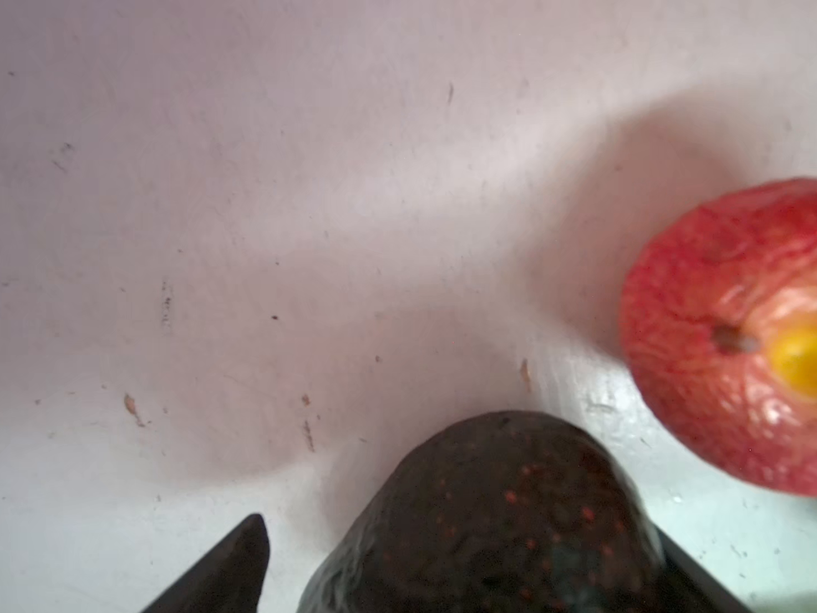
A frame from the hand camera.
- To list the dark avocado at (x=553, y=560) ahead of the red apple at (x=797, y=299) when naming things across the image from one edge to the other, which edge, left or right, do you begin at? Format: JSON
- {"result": "left"}
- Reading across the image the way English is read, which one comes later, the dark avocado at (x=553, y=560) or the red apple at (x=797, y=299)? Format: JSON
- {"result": "the red apple"}
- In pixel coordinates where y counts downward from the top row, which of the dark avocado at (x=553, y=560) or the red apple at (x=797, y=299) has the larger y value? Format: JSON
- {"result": "the dark avocado"}
